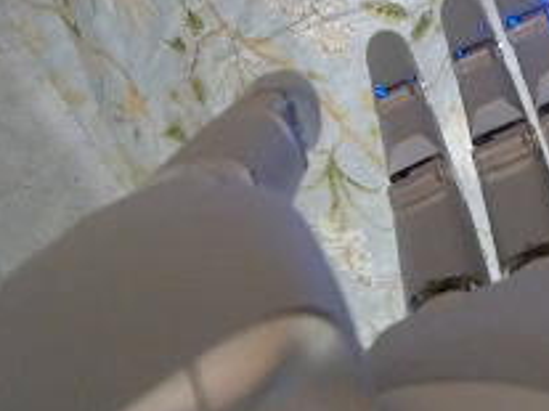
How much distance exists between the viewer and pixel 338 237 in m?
0.755

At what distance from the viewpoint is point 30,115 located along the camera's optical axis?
1002mm

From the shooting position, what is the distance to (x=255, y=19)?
2.186 feet

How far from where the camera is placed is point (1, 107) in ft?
3.220

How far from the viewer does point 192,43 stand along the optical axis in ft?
2.461

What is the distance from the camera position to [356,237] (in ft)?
2.411

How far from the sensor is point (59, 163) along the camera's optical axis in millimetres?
1012

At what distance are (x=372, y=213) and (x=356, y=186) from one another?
34mm

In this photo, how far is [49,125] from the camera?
1.011 m

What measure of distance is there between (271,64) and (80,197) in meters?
0.443

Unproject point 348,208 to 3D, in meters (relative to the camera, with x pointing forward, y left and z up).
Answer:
(0.720, -0.089, -0.003)

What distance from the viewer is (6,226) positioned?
0.961 metres

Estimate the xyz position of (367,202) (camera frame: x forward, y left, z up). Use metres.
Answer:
(0.696, -0.107, 0.002)

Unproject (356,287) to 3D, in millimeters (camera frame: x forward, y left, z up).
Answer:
(782, -107, -97)
